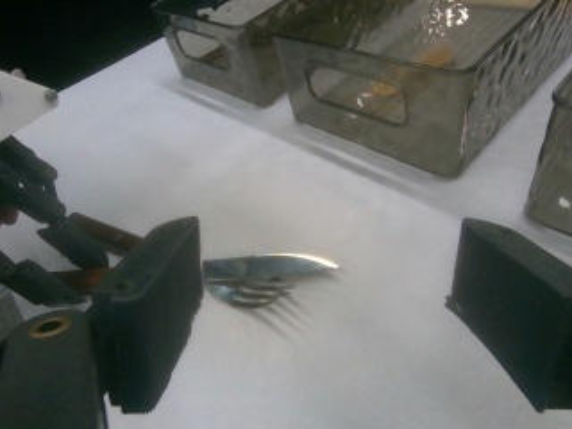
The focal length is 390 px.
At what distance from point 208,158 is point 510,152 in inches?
8.88

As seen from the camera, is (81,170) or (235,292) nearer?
(235,292)

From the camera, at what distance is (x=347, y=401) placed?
0.570 ft

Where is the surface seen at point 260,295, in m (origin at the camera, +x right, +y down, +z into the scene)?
(-0.014, 0.046, 0.220)

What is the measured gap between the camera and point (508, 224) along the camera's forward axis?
0.713 feet

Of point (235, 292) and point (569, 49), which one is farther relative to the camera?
point (569, 49)

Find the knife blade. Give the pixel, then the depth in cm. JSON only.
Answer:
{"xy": [272, 265], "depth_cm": 22.7}

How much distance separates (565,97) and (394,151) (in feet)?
0.35

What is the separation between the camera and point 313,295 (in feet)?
0.70

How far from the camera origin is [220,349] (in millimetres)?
204

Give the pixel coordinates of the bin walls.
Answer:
[451, 18]

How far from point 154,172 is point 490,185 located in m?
0.26

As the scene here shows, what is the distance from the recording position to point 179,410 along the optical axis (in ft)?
0.61

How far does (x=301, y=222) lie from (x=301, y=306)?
0.06 metres

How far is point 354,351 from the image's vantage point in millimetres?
188

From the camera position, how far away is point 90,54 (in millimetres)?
871

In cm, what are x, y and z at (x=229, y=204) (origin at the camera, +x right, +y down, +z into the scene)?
(-4.0, -0.7, 28.1)

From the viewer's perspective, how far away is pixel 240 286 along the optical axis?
226 millimetres

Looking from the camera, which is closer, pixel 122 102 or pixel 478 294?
pixel 478 294
